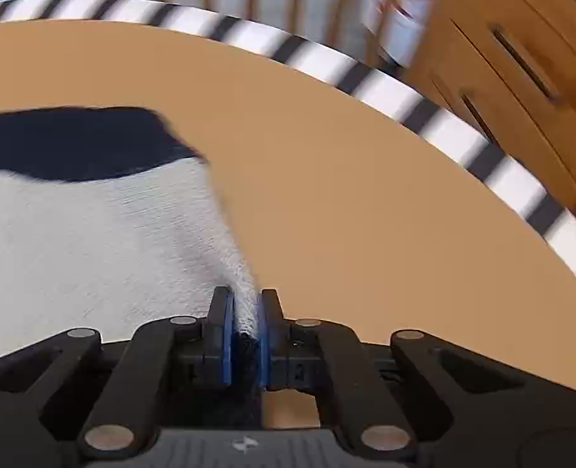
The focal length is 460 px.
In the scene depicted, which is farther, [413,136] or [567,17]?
[567,17]

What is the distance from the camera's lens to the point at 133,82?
0.830ft

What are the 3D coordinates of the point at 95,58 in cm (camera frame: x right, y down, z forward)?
(-12.0, -11.0, 26.2)

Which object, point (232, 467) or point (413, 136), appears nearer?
point (232, 467)

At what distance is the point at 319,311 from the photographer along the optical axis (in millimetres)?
197

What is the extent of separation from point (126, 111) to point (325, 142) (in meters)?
0.108

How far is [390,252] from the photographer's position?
0.704ft

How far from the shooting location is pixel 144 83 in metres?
0.253

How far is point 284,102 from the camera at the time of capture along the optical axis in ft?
0.840

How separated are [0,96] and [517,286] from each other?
0.311 metres

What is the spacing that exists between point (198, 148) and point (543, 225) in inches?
7.55

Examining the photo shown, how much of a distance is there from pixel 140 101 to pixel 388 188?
14.4 centimetres

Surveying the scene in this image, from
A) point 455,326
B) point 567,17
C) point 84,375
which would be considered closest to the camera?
point 84,375

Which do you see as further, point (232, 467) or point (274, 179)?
point (274, 179)

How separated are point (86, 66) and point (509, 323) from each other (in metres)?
0.278

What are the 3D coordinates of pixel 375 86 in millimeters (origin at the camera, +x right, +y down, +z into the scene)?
(54, -88, 271)

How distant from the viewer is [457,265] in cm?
21.4

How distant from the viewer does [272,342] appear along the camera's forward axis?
10.3cm

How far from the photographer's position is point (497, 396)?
0.221 feet

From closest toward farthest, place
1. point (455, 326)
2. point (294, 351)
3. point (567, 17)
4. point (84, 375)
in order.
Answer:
point (84, 375) < point (294, 351) < point (455, 326) < point (567, 17)

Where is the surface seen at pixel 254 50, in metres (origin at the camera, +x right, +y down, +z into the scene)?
(-0.020, -0.115, 0.278)

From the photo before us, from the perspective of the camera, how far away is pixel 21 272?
169 mm

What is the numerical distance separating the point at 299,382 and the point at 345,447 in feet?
0.131
